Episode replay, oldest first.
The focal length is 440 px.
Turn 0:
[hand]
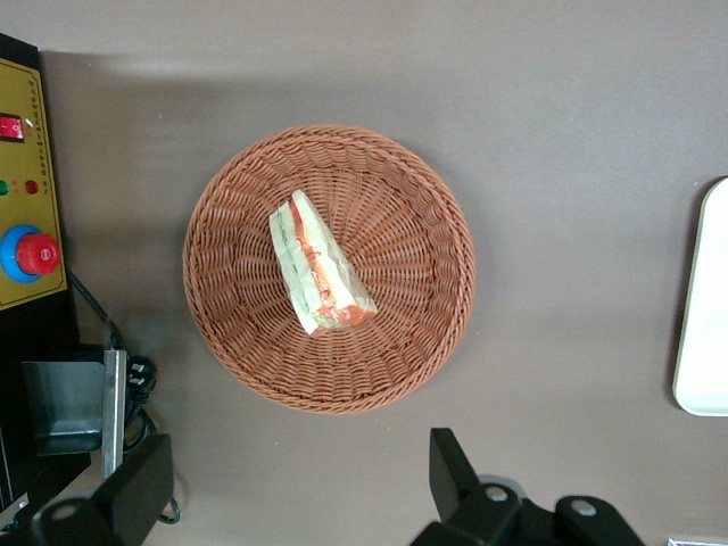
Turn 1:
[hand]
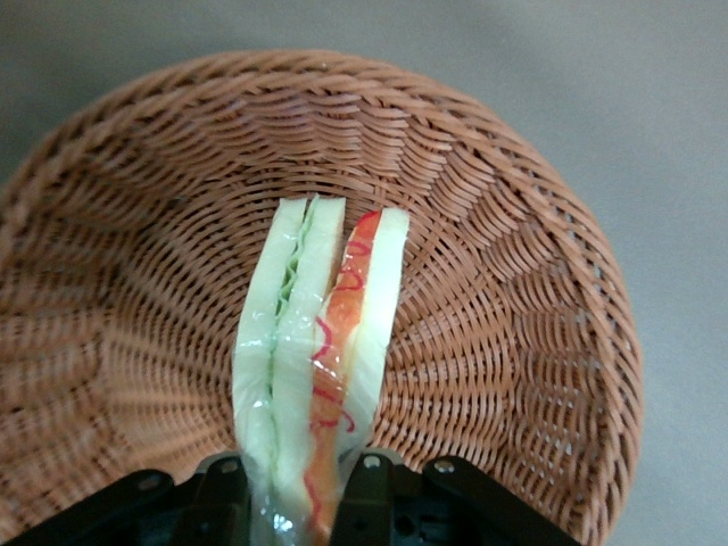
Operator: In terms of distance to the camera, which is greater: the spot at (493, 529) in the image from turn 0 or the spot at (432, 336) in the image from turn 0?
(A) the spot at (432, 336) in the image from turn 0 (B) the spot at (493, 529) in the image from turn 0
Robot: (A) the spot at (432, 336) in the image from turn 0
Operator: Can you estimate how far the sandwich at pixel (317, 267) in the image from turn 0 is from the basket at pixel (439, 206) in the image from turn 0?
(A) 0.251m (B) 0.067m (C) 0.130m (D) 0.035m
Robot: (C) 0.130m
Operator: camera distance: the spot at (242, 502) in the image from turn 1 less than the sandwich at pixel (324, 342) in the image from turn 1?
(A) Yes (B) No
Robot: (A) Yes
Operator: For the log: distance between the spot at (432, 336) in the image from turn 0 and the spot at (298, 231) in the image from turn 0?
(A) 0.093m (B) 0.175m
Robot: (B) 0.175m
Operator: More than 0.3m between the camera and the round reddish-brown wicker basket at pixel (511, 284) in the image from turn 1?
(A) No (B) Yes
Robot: (A) No
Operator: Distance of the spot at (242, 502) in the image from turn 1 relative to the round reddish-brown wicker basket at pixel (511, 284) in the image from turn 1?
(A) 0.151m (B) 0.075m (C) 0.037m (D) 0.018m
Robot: (A) 0.151m
